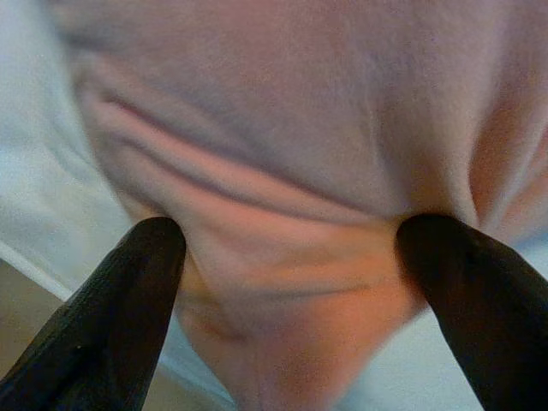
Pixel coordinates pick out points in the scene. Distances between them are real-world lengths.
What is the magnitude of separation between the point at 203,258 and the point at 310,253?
2.9 centimetres

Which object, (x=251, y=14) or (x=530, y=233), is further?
(x=530, y=233)

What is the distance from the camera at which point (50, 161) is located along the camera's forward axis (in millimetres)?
133

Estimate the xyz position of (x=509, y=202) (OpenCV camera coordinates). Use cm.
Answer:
(5.8, 0.0, 8.5)

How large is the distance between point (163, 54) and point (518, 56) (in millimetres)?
69

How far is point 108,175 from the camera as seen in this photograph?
0.336ft

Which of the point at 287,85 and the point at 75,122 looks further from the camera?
the point at 75,122

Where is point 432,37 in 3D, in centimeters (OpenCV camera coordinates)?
(2.8, -2.9, 6.1)

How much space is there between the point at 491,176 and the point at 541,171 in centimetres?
1.1

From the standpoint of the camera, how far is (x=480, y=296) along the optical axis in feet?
0.240

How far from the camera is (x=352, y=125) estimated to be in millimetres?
75

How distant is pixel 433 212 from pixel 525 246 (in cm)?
2.9

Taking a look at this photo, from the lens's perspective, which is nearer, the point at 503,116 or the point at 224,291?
the point at 503,116

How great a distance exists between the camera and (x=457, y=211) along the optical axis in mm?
86

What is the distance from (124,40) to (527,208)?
0.335 feet

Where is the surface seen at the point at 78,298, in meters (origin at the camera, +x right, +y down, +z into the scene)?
(-0.036, 0.018, 0.065)

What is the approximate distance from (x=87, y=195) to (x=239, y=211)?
2.53 inches

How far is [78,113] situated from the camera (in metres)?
0.094

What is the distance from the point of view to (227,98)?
0.244 ft

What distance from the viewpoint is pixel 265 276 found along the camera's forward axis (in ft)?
0.311

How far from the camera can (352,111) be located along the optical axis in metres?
0.073
